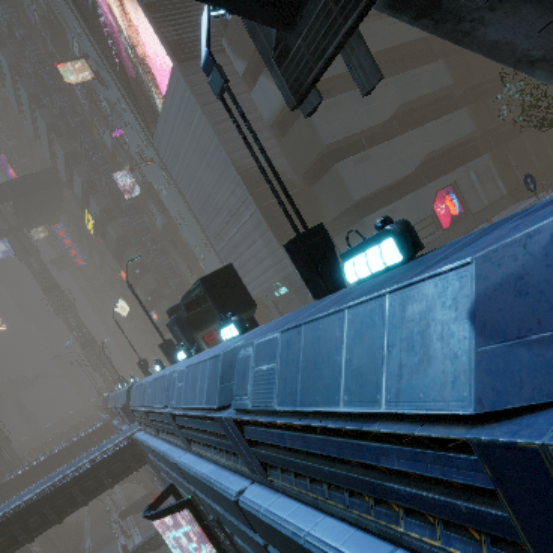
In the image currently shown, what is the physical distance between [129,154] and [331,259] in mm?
41092

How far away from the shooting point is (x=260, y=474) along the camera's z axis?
7.26 meters

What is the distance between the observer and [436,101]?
30.1m

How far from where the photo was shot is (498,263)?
262 centimetres

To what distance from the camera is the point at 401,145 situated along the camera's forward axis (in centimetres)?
2648

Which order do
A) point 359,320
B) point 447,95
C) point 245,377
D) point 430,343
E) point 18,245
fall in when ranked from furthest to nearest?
point 18,245
point 447,95
point 245,377
point 359,320
point 430,343

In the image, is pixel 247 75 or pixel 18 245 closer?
pixel 247 75

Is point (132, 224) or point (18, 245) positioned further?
point (18, 245)

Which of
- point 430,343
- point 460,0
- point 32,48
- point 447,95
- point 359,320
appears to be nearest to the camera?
point 430,343

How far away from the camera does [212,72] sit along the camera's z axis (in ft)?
27.2

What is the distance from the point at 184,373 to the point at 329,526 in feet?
21.8

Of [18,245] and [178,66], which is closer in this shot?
[178,66]

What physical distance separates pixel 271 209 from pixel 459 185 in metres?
10.8

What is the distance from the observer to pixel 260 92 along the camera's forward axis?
27.6 metres

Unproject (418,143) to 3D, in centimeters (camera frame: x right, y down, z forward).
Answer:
(800, -728, 2695)

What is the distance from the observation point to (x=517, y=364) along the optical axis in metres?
2.38

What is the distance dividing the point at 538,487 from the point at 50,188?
66004 mm

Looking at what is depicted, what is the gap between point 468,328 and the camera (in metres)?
2.65

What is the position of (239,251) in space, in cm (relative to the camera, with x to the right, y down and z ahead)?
(-214, -141, 3205)

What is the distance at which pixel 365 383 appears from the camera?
361 cm

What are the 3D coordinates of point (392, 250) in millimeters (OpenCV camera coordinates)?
(1199, -256, 4839)

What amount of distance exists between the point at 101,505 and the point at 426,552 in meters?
82.3

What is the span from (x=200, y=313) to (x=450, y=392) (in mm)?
15952
